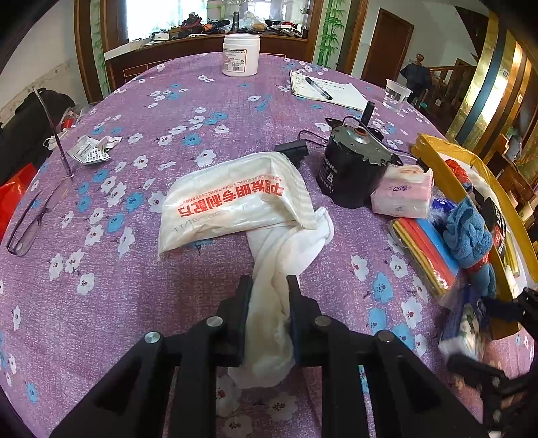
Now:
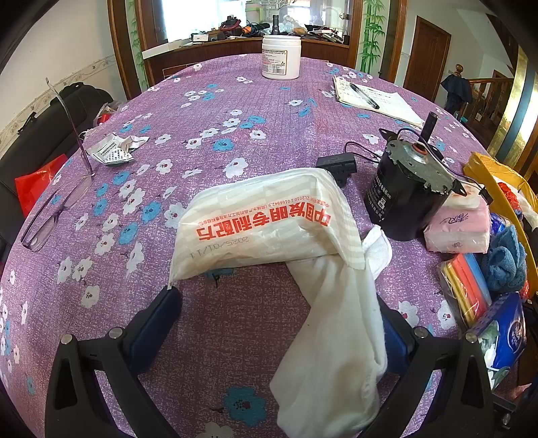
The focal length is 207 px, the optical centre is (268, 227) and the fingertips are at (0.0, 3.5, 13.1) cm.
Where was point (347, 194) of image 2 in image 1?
[302, 173]
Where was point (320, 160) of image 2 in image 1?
[277, 147]
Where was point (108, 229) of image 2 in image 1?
[95, 222]
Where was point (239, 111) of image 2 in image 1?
[203, 108]
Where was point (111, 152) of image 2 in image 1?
[89, 153]
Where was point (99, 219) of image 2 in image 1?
[84, 215]
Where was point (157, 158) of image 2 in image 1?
[133, 155]
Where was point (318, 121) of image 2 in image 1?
[275, 114]
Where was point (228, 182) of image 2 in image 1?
[200, 169]
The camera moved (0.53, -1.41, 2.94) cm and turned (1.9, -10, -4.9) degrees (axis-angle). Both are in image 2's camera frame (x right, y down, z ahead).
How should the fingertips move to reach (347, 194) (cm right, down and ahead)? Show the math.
Same point in image 1: (302, 173)
Lens distortion: small
Without the rotation = (302, 173) rotated by (-1.9, 10, 4.9) degrees = (345, 183)
Shift in y = 183 - 194 = -11 px
Pixels from centre = 183 - 227 = -44 px
Depth = (focal length × move down - pixels from centre × move ahead) / shift = (207 × (-1.41) - (-44) × 2.94) / (-11) = (-291.87 - (-129.36)) / (-11) = -162.51 / (-11) = 14.8 cm
Right of the camera ≈ 6.0 cm
Down from the camera ≈ -2.5 cm
Offset = (right, down, depth) - fingertips = (6.0, -2.5, 14.8) - (0.0, 3.5, 13.1) = (6.0, -6.0, 1.7) cm
Between the fingers? no
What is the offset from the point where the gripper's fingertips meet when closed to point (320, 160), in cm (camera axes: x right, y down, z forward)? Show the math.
Same point in image 1: (277, 147)
Lens distortion: small
Without the rotation = (277, 147) rotated by (-1.9, 10, 4.9) degrees = (320, 155)
Shift in y = 155 - 160 = -5 px, too small to triangulate
Depth ≈ 16.5 cm
Right of the camera ≈ 4.4 cm
Down from the camera ≈ -5.6 cm
Offset = (right, down, depth) - fingertips = (4.4, -5.6, 16.5) - (0.0, 3.5, 13.1) = (4.4, -9.1, 3.4) cm
Between the fingers? no
